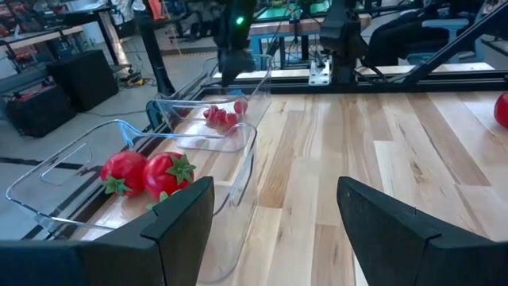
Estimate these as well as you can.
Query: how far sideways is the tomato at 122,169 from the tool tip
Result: Left: 199 millimeters.
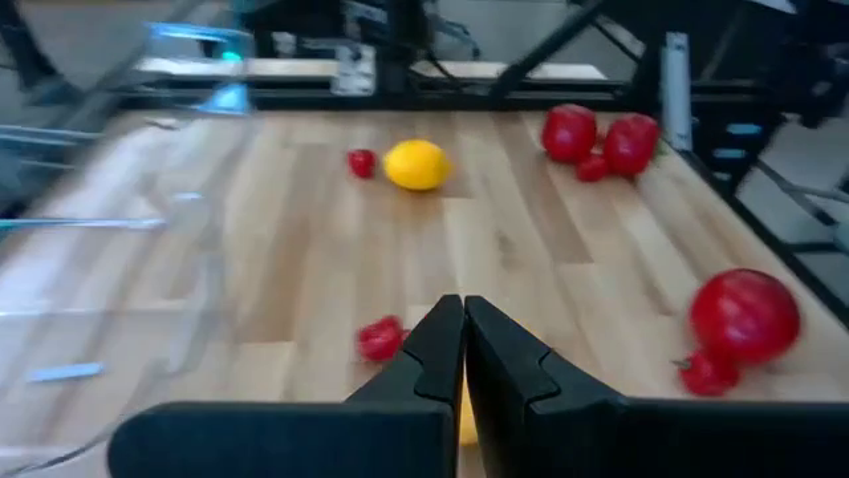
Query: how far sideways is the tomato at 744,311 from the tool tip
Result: Right: 207 millimeters.
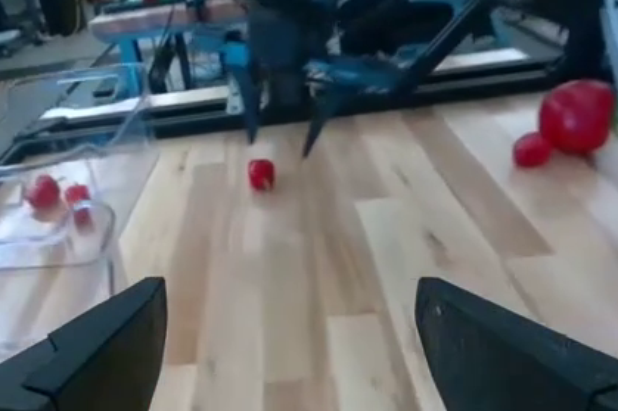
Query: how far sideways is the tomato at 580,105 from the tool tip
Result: Right: 281 millimeters.
